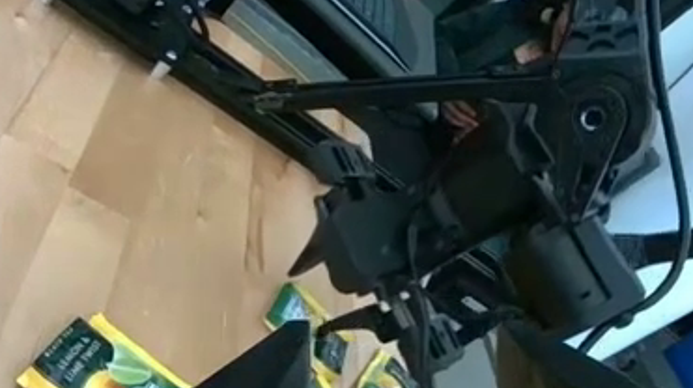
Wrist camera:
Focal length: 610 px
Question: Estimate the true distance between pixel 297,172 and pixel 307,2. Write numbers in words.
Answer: Twelve inches

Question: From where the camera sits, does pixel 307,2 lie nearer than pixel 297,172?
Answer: No

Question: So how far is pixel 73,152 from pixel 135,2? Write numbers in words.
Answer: Seven inches

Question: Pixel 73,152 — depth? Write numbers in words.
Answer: Sixteen inches

